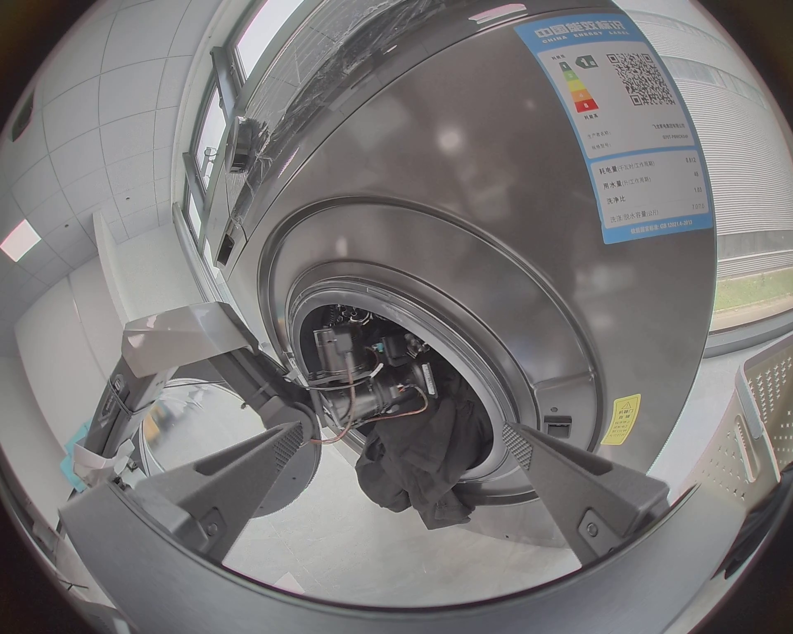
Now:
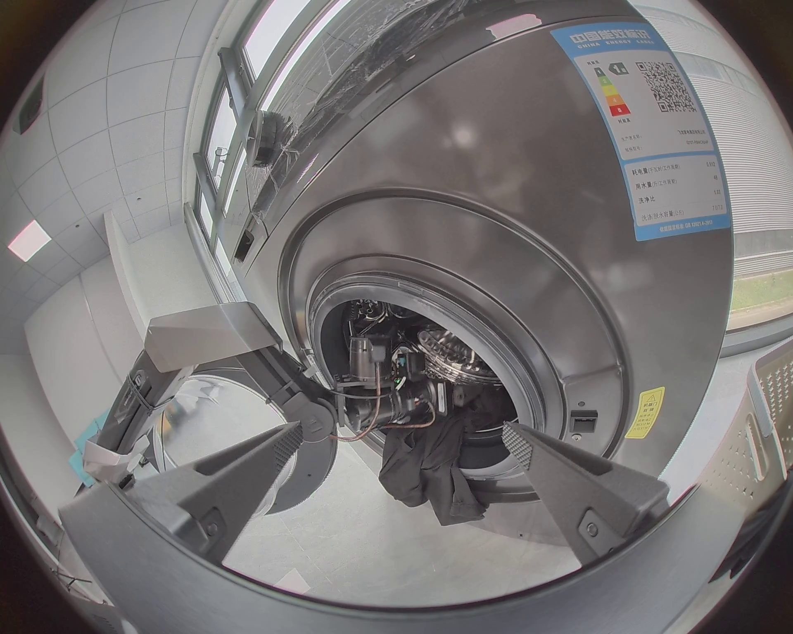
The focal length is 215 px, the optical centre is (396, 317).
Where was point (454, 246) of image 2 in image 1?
[419, 252]
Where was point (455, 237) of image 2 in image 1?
[420, 243]
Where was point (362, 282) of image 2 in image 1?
[334, 287]
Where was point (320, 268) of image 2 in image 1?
[296, 273]
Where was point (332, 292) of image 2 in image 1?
[308, 296]
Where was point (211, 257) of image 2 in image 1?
[199, 258]
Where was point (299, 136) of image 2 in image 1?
[271, 144]
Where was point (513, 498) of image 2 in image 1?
[498, 500]
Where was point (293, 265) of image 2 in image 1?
[272, 269]
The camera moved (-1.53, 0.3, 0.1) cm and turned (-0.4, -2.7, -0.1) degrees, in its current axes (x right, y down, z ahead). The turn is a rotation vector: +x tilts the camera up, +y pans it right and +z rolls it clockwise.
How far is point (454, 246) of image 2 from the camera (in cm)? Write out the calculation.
In image 1: (419, 252)
Lens distortion: small
Without the rotation = (419, 252) rotated by (0.4, 2.7, 0.1) degrees = (429, 250)
Shift in x = 429 - 454 = -25 px
Pixels from centre = 429 - 396 = 33 px
Depth = (focal length * move right - pixels from centre * move ahead) / shift = (215 * (-1.53) - 33 * 0.1) / (-25) = (-328.95 - 3.3) / (-25) = -332.25 / (-25) = 13.3 cm
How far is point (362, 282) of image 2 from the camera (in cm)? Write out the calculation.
In image 1: (334, 287)
Lens distortion: small
Without the rotation = (334, 287) rotated by (0.4, 2.7, 0.1) degrees = (345, 286)
Shift in x = 345 - 362 = -17 px
Pixels from centre = 345 - 396 = -51 px
Depth = (focal length * move right - pixels from centre * move ahead) / shift = (215 * (-1.53) - (-51) * 0.1) / (-17) = (-328.95 - (-5.1)) / (-17) = -323.85 / (-17) = 19.1 cm
